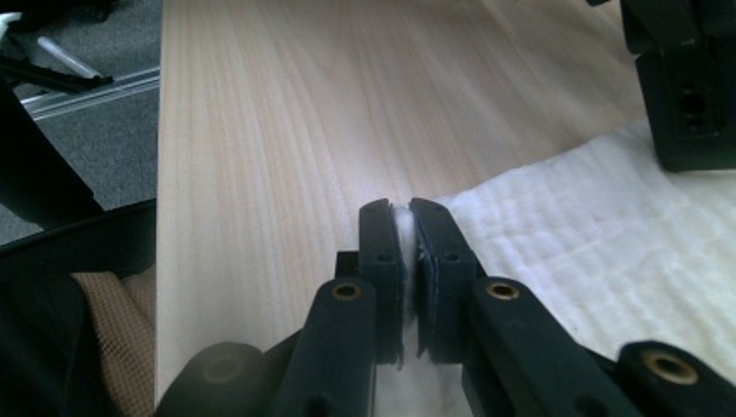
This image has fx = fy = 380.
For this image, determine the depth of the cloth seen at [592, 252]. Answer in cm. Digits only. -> 11.1
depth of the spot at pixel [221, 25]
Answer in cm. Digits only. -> 17.7
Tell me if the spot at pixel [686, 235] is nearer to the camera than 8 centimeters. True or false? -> false
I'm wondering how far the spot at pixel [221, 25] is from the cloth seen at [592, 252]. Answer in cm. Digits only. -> 18.1
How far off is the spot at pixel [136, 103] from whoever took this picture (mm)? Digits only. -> 1094
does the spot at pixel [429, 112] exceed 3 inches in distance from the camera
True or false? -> true
